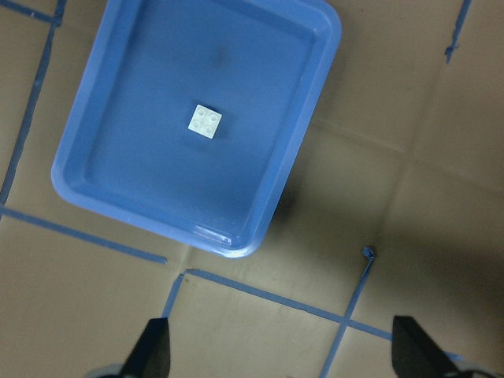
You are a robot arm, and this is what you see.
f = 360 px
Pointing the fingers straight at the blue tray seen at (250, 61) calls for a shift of 0.7 in to the left and 7.3 in up.
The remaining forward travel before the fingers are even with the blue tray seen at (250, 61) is 12.0 in.
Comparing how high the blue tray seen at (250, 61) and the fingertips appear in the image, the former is higher.
